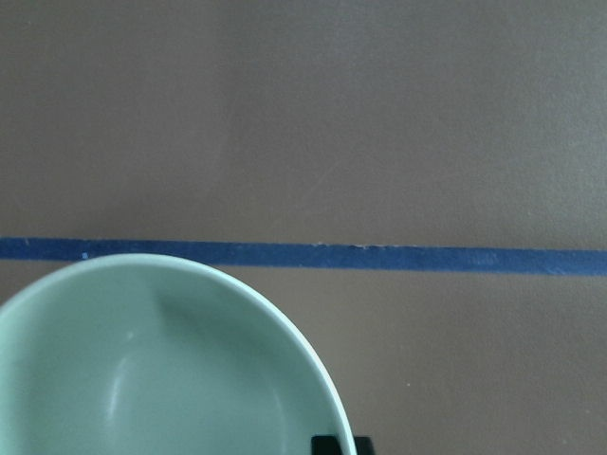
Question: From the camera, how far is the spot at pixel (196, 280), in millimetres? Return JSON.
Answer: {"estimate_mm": 163}

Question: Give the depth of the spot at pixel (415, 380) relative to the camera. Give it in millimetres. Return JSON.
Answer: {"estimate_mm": 176}

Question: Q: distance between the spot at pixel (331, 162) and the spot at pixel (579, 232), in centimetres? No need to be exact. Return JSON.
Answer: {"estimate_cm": 10}

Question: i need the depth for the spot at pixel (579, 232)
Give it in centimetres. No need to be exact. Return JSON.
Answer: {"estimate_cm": 17}

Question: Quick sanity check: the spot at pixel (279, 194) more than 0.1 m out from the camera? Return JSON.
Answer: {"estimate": true}

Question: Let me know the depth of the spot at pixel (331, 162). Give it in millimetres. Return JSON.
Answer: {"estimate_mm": 183}

